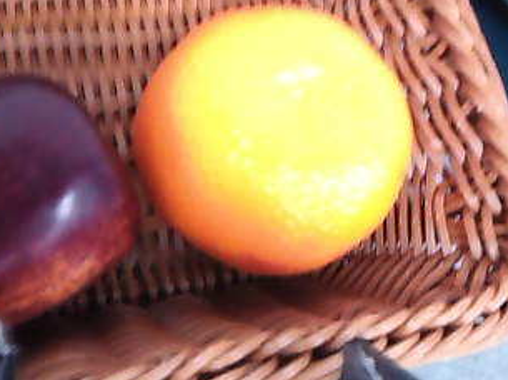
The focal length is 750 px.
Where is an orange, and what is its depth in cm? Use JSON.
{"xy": [273, 125], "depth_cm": 19.1}
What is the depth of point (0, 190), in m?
0.172
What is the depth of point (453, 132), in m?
0.220
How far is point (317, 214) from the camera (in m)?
0.188
